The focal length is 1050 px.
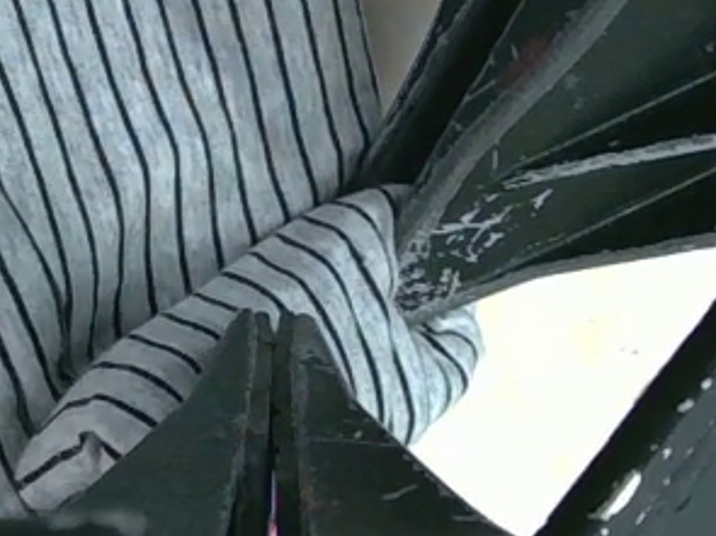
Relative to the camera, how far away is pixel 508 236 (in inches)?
6.95

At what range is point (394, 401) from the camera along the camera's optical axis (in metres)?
0.18

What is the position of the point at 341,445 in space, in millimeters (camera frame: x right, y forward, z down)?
(-2, 100, 16)

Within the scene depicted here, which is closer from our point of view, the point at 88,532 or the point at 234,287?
the point at 88,532

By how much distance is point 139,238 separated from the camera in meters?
0.17

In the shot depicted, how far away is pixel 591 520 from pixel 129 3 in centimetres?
15.5

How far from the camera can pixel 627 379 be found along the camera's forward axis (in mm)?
249

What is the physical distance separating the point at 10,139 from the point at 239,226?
0.04 meters

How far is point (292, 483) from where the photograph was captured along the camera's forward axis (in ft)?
0.30

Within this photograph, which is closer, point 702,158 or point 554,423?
point 702,158

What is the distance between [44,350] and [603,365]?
13.1 cm

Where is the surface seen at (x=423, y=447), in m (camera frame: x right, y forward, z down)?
(0.013, 0.218, 0.036)

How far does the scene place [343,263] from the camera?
0.17m

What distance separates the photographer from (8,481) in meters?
0.17

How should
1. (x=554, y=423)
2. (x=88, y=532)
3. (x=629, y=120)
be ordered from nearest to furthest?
(x=88, y=532)
(x=629, y=120)
(x=554, y=423)

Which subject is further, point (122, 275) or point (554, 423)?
point (554, 423)

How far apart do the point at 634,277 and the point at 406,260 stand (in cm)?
9.0

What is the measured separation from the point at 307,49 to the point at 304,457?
110 millimetres

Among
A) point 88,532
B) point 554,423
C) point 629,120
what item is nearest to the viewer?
point 88,532

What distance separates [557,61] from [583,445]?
125mm

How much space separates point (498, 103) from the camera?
0.493ft

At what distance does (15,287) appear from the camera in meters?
0.17

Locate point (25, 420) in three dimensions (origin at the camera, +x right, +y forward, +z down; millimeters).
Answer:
(-54, 169, 25)
